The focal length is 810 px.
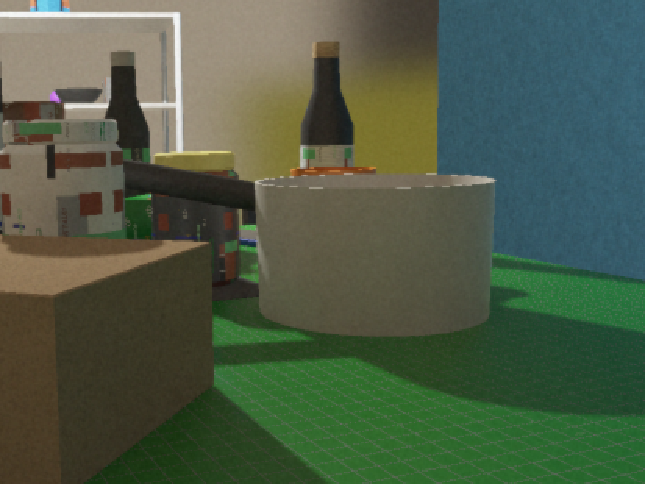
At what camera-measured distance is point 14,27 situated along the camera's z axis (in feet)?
6.647

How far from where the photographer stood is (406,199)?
1.689 feet

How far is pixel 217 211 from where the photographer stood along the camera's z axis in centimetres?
67.1

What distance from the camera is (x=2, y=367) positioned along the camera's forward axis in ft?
0.928

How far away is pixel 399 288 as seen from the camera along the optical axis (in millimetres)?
523

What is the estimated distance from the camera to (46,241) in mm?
414

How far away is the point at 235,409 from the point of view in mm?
385

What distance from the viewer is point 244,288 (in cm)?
68.2

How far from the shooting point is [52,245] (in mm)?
396
